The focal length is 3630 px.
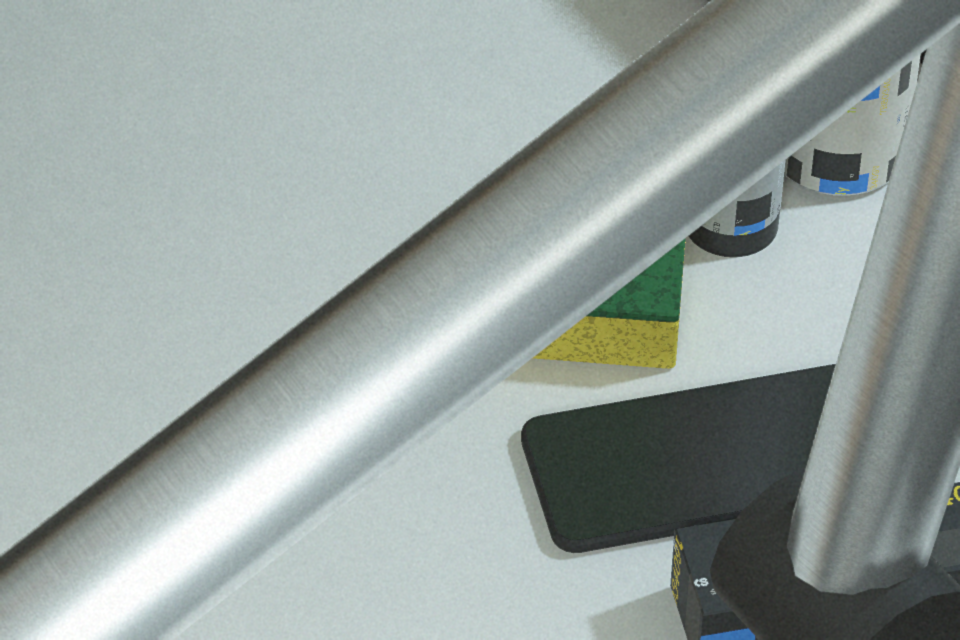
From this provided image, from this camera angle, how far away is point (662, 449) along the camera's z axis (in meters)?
1.591

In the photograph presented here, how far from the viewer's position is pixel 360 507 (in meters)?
1.578

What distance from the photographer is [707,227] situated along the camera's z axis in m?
1.670

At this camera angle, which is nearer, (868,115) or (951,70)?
(951,70)

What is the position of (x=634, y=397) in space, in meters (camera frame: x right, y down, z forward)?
(0.069, 0.035, 1.622)

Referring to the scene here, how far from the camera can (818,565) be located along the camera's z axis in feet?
4.320

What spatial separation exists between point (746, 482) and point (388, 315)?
0.525m

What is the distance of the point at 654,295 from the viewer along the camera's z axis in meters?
1.612

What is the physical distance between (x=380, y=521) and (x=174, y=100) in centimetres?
27.9

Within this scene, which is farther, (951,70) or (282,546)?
(951,70)

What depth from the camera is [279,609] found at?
154.0 cm

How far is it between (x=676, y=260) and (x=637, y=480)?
0.358 feet

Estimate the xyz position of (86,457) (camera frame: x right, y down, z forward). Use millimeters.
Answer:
(-173, 60, 1596)

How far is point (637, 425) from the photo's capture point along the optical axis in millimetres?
1600

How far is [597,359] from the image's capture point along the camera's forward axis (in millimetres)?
1630

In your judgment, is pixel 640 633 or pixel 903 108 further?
pixel 903 108

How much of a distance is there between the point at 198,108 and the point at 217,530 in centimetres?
69.1
